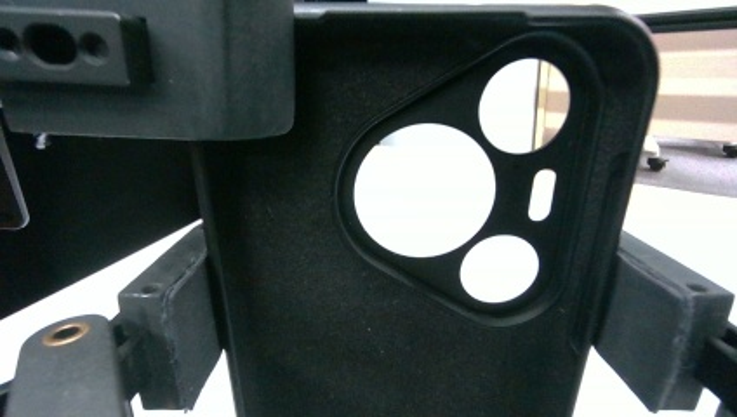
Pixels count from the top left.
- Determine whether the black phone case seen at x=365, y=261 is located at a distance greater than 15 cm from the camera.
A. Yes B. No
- B. No
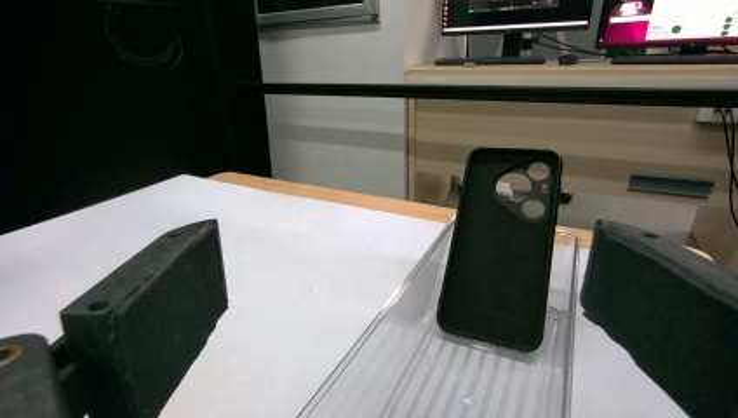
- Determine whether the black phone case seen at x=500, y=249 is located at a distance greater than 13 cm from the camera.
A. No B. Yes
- B. Yes
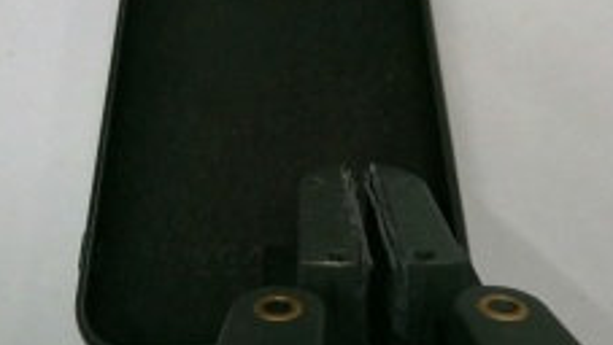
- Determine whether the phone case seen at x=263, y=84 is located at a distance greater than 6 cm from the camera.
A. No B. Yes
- B. Yes
